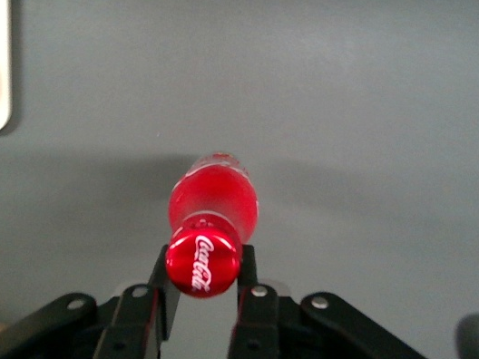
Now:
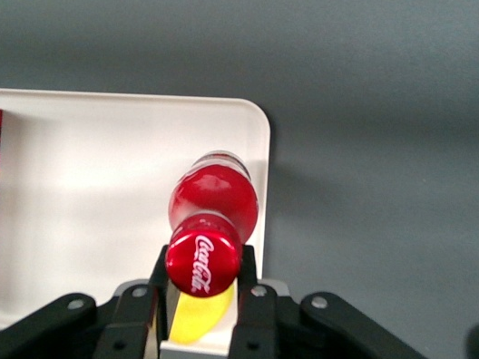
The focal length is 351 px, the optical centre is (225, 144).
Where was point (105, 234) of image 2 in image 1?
out of view
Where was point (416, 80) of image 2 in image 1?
out of view
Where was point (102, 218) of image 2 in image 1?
out of view
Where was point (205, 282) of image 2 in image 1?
moved
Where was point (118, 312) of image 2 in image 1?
on the gripper
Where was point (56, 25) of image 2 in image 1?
out of view
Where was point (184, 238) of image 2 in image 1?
moved
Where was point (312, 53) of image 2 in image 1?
out of view
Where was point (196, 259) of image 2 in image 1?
moved
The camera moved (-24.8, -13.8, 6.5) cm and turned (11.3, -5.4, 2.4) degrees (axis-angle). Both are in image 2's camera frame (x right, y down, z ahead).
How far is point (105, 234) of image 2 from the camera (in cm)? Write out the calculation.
Same point in image 1: out of view, so can't triangulate
Depth ≈ 37.9 cm
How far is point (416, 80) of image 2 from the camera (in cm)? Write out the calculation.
Same point in image 1: out of view, so can't triangulate
Depth ≈ 35.7 cm
